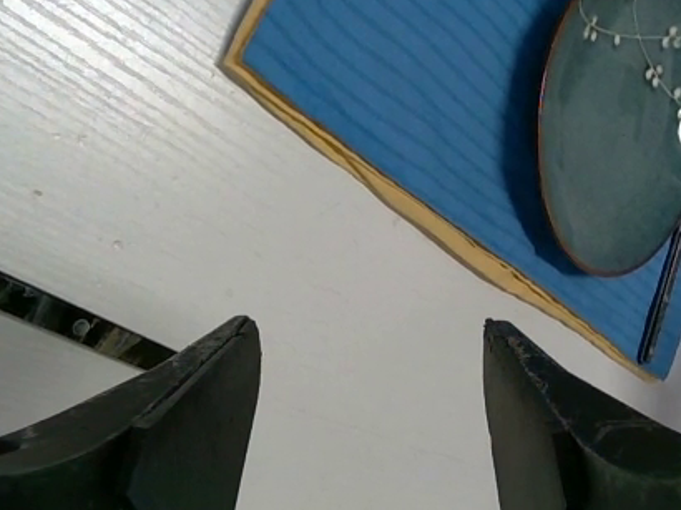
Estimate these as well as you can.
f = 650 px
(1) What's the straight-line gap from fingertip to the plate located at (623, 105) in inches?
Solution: 14
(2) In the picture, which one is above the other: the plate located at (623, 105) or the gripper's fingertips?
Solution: the plate located at (623, 105)
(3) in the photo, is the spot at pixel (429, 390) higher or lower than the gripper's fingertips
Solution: lower
